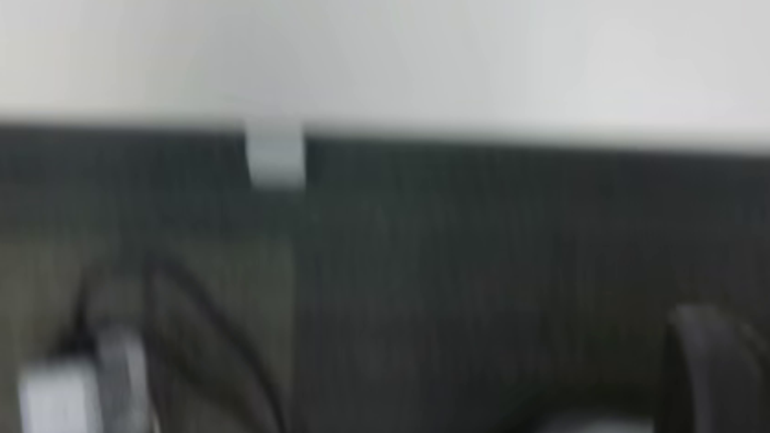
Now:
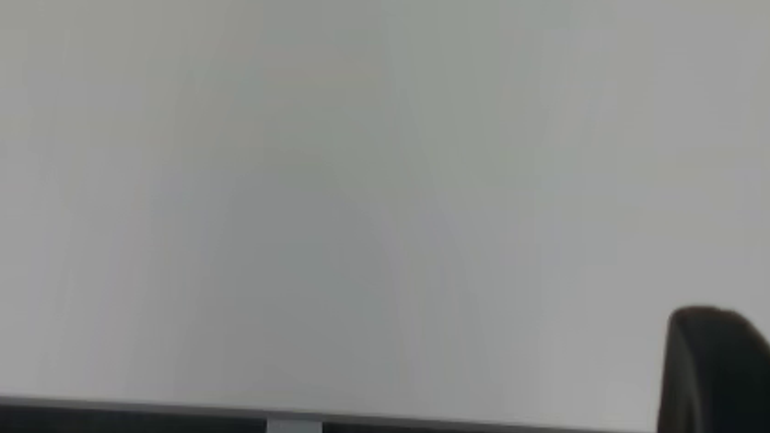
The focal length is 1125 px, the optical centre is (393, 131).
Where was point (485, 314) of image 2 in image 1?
[462, 10]
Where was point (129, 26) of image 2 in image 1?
out of view
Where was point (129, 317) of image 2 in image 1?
[73, 21]
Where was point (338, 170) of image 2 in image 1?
out of view
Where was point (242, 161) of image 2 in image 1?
out of view
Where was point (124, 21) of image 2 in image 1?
out of view
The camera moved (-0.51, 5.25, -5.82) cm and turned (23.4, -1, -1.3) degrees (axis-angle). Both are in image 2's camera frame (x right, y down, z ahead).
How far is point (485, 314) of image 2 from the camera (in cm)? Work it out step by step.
Match in image 1: (462, 10)
Lens distortion: small
Without the rotation = (462, 10) rotated by (-23.4, 1, 1.3) degrees = (483, 483)
Disparity in y = 483 - 314 = 169 px
Pixels from centre = 483 - 131 = 352 px
Depth = (focal length * move down - pixels from centre * move ahead) / disparity = (1125 * 5.25 - 352 * (-5.82)) / 169 = (5906.25 - (-2048.64)) / 169 = 7954.89 / 169 = 47.1 cm
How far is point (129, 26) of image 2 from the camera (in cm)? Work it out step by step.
Match in image 1: out of view, so can't triangulate
Depth by eye ~ 54.1 cm
